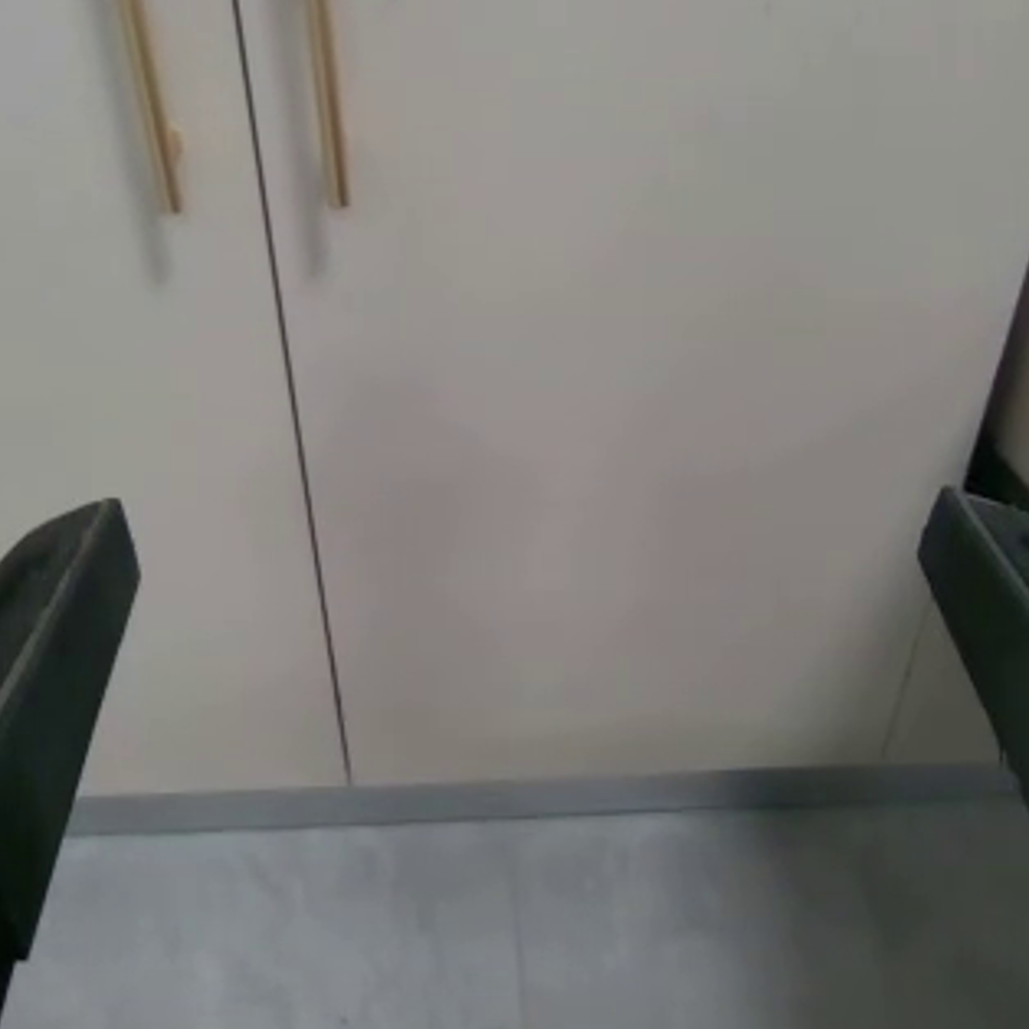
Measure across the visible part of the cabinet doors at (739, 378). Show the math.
Physical size ≈ 40.4 cm
Opposite edges: (296, 378), (988, 378)
Size in the image = 988 - 296 = 692 px
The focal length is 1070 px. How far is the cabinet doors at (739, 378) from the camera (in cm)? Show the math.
Depth = focal length × physical size / size in the image = 1070 × 40.4 / 692 = 62.5 cm
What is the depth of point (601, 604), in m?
0.723
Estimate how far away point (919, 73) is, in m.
0.522
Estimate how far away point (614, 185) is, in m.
0.551
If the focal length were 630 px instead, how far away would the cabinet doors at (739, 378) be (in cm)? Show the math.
Depth = focal length × physical size / size in the image = 630 × 40.4 / 692 = 36.8 cm
